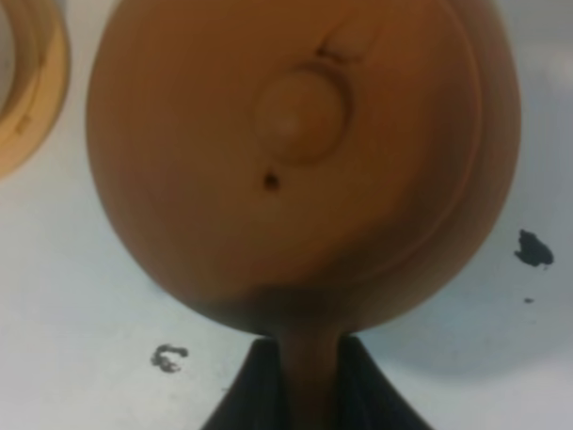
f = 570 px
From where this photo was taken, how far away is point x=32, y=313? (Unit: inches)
6.7
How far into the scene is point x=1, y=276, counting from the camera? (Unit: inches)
6.7
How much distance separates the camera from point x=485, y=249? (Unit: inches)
6.4
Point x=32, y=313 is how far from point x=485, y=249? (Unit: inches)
5.2
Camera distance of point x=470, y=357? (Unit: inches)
6.5
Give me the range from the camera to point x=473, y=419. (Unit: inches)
6.5
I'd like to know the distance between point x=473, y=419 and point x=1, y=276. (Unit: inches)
5.6
